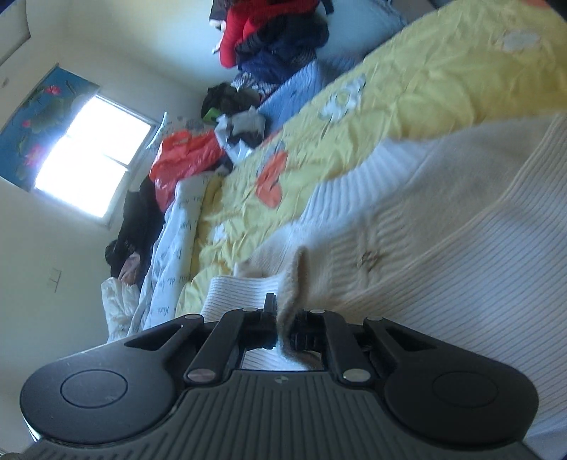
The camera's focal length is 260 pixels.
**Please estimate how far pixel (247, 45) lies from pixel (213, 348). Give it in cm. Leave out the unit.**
150

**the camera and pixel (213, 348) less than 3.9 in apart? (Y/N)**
Y

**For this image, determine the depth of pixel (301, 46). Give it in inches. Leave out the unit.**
43

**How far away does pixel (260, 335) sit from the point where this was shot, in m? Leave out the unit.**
0.09

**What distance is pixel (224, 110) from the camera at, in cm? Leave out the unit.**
199

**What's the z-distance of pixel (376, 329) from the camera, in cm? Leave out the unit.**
8

